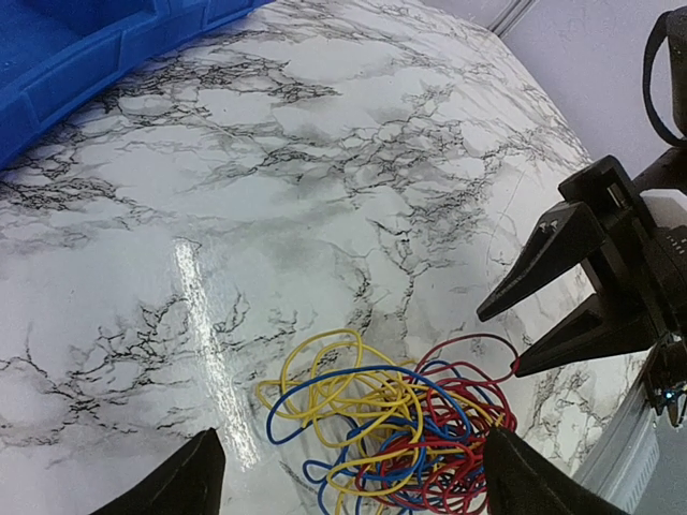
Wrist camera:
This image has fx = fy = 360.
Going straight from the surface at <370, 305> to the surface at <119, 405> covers 0.149 m.
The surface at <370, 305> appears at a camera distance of 0.217 m.
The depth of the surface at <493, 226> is 0.307 m.
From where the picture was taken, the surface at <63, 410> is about 0.120 m away.
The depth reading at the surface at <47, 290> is 0.137 m.
